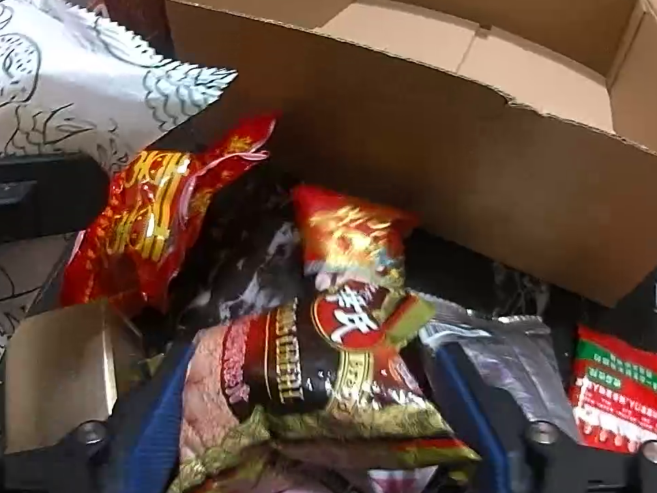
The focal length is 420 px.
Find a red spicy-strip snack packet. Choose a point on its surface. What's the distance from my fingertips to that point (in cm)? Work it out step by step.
Where the fingertips would meet: pixel (320, 350), depth ≈ 12.9 cm
Red spicy-strip snack packet: pixel (354, 238), depth ≈ 14.1 cm
Ahead = object depth − fingertip depth = 14.1 − 12.9 = 1.2 cm
Right of the fingertips ≈ 1.1 cm
Down from the fingertips ≈ -3.5 cm
Distance = √(ahead² + right² + down²) = √(1.2² + 1.1² + (-3.5)²) = 3.9 cm
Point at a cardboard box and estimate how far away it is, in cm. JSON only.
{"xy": [460, 53], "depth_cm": 27.2}
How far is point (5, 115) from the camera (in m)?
0.066
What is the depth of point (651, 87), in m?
0.177
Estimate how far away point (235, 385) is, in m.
0.095
